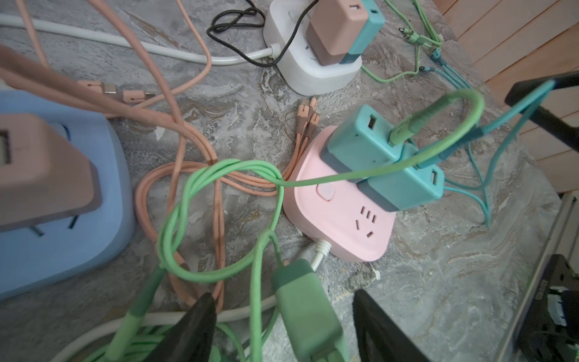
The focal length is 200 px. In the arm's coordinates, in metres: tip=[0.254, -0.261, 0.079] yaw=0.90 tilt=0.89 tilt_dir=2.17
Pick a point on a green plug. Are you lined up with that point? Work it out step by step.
Green plug: at (306, 309)
Where the gripper would land if it went straight down: (252, 291)
Offset right in the picture ≈ 0.017 m
Offset up in the picture ≈ -0.006 m
Picture right, in the arm's axes = (cos(yaw), sin(yaw)) = (cos(0.90), sin(0.90)) = (0.622, 0.783)
Picture up, in the arm's axes = (-sin(yaw), cos(yaw)) = (-0.783, 0.622)
Move = offset right × picture right + offset up × picture up = 0.017 × (0.622, 0.783) + (-0.006) × (-0.783, 0.622) = (0.015, 0.010) m
Goal = tip + move = (0.254, -0.261) + (0.015, 0.010) = (0.269, -0.251) m
Length of the move = √(0.015² + 0.010²) = 0.018 m
Lined up (within 0.02 m)? 0.018 < 0.02, so yes
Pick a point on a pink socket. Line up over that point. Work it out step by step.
Pink socket: at (345, 225)
Where the gripper would land if it went straight down: (252, 291)
Offset right in the picture ≈ 0.066 m
Offset up in the picture ≈ 0.044 m
Picture right, in the arm's axes = (cos(yaw), sin(yaw)) = (cos(0.90), sin(0.90)) = (0.622, 0.783)
Picture up, in the arm's axes = (-sin(yaw), cos(yaw)) = (-0.783, 0.622)
Move = offset right × picture right + offset up × picture up = 0.066 × (0.622, 0.783) + 0.044 × (-0.783, 0.622) = (0.007, 0.079) m
Goal = tip + move = (0.254, -0.261) + (0.007, 0.079) = (0.261, -0.182) m
Length of the move = √(0.007² + 0.079²) = 0.079 m
Lined up to begin with (within 0.02 m)? 0.079 ≥ 0.02, so no
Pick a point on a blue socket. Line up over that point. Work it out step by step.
Blue socket: at (90, 236)
Where the gripper would land if it went straight down: (252, 291)
Offset right in the picture ≈ -0.093 m
Offset up in the picture ≈ 0.030 m
Picture right, in the arm's axes = (cos(yaw), sin(yaw)) = (cos(0.90), sin(0.90)) = (0.622, 0.783)
Picture up, in the arm's axes = (-sin(yaw), cos(yaw)) = (-0.783, 0.622)
Move = offset right × picture right + offset up × picture up = -0.093 × (0.622, 0.783) + 0.030 × (-0.783, 0.622) = (-0.081, -0.054) m
Goal = tip + move = (0.254, -0.261) + (-0.081, -0.054) = (0.173, -0.315) m
Length of the move = √((-0.081)² + (-0.054)²) = 0.097 m
Lined up to begin with (within 0.02 m)? 0.097 ≥ 0.02, so no
